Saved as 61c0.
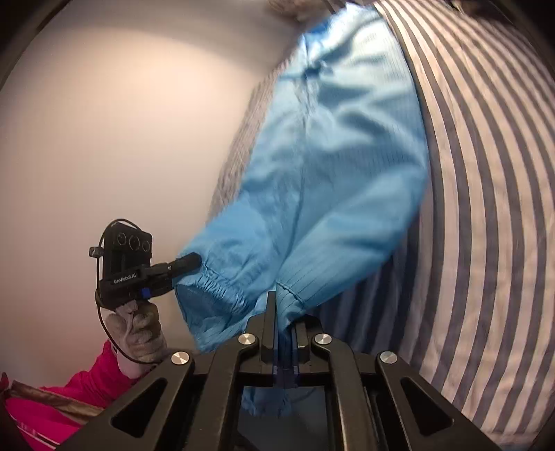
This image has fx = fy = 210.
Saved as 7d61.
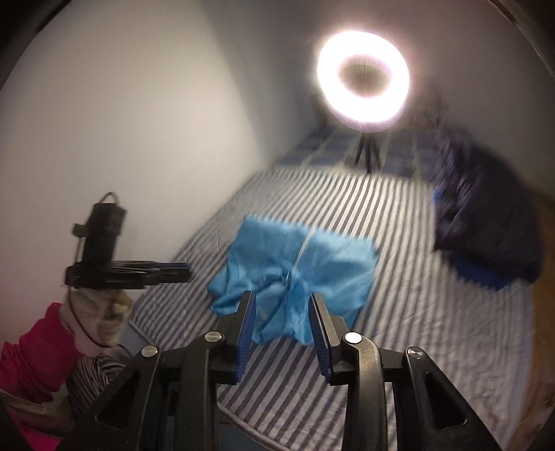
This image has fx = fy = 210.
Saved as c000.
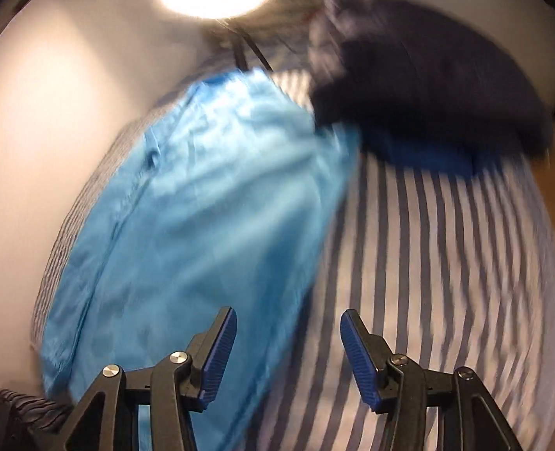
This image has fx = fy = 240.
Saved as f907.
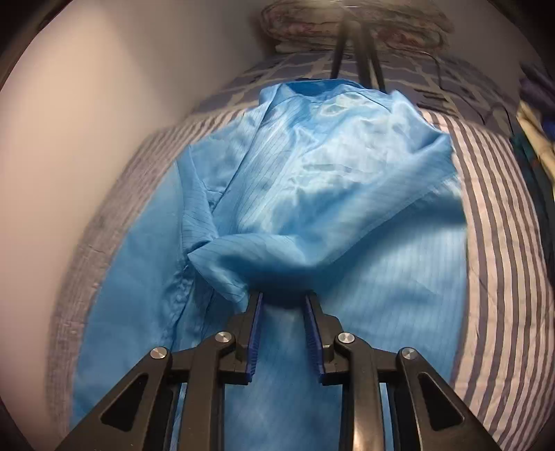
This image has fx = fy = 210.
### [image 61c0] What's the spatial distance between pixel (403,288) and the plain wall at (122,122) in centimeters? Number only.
64.0

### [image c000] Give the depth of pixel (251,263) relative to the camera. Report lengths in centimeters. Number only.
21.7

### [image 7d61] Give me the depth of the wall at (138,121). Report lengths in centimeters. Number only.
37.0

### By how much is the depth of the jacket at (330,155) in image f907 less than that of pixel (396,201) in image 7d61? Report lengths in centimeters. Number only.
33.1

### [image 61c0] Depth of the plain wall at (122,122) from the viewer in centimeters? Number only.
36.8

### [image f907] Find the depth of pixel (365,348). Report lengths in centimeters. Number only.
6.6

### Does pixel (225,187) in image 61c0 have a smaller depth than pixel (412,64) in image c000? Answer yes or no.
No

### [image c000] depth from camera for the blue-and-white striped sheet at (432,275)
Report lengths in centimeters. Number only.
17.4

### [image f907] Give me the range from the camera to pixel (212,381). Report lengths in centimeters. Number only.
5.2

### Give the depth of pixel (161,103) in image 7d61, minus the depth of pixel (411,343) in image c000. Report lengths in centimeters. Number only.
24.5

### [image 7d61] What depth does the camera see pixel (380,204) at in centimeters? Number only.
51.0

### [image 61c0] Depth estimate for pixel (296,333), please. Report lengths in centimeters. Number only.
8.5

